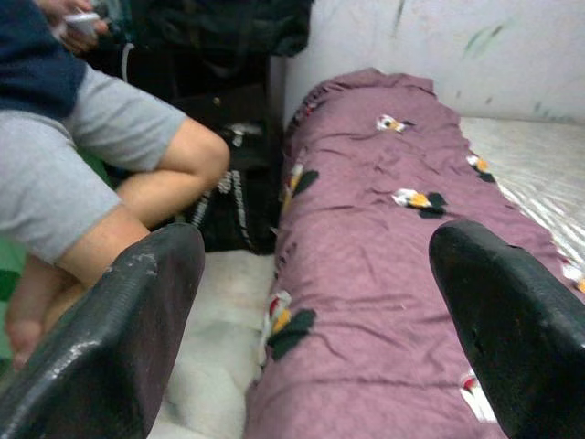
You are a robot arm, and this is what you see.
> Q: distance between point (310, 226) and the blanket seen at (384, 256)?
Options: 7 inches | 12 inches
7 inches
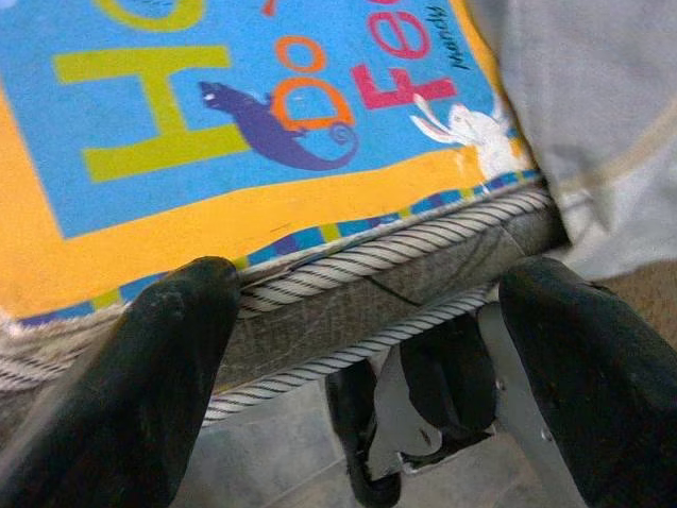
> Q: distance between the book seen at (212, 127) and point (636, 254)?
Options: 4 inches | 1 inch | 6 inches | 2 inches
6 inches
